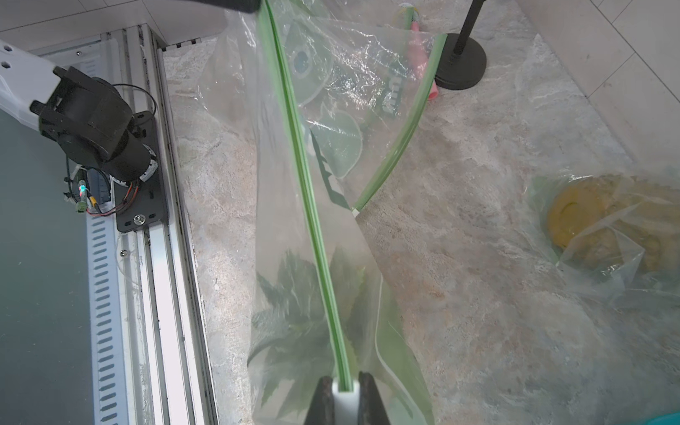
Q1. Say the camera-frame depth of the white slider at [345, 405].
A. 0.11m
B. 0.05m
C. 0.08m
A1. C. 0.08m

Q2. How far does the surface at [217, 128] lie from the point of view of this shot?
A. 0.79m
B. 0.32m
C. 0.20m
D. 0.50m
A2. D. 0.50m

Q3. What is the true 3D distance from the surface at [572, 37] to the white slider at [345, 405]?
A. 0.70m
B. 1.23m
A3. A. 0.70m

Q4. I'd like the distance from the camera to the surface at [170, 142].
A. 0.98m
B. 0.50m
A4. B. 0.50m

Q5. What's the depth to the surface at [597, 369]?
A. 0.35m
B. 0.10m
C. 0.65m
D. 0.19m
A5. A. 0.35m

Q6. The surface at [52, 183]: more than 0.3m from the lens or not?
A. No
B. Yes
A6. B. Yes

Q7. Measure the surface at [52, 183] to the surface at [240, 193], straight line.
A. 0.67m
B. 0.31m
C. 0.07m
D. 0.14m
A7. B. 0.31m

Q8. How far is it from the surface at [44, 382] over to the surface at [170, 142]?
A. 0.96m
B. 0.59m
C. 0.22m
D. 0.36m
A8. D. 0.36m

